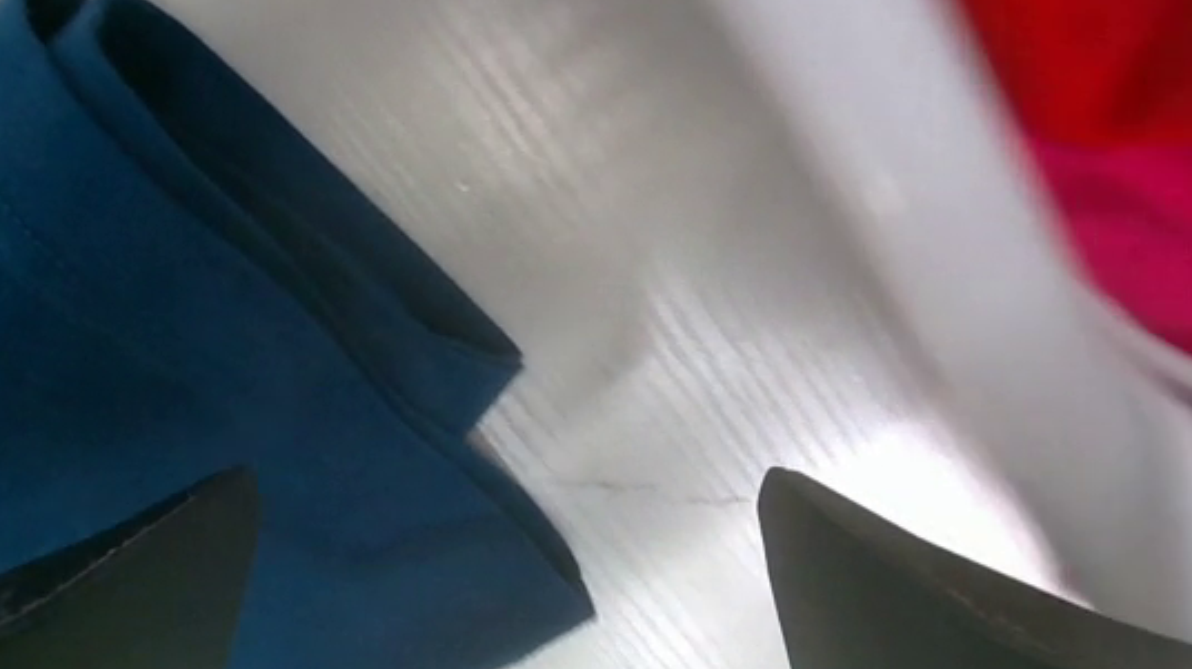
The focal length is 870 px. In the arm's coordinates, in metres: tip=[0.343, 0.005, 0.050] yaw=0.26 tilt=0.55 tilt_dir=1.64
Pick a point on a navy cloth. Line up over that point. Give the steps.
Navy cloth: at (90, 285)
Where the gripper would land: (483, 418)
Error right in the picture ~ -0.074 m
Error up in the picture ~ 0.032 m
Picture right, in the arm's axes = (cos(yaw), sin(yaw)) = (cos(0.26), sin(0.26)) = (0.966, 0.257)
Picture up, in the arm's axes = (-sin(yaw), cos(yaw)) = (-0.257, 0.966)
Move = error right * picture right + error up * picture up = -0.074 * (0.966, 0.257) + 0.032 * (-0.257, 0.966) = (-0.080, 0.012) m
Target = tip + move = (0.343, 0.005) + (-0.080, 0.012) = (0.263, 0.017) m
Distance to move = sqrt((-0.080)**2 + 0.012**2) = 0.081 m
Already lined up (within 0.02 m)? 0.081 >= 0.02, so no
